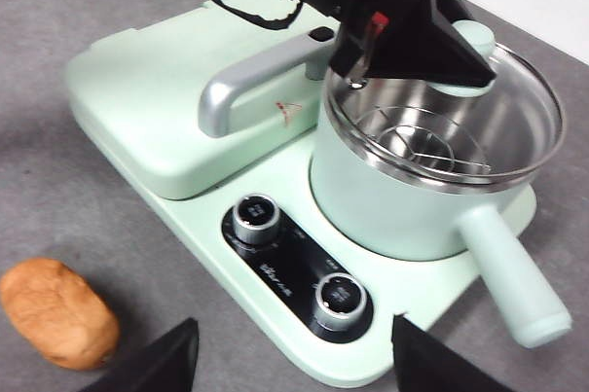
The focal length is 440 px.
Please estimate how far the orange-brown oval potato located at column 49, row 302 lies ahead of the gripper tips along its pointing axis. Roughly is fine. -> 15 cm from the fingertips.
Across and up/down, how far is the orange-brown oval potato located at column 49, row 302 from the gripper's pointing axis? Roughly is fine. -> Move the gripper 16 cm to the left and 8 cm down.
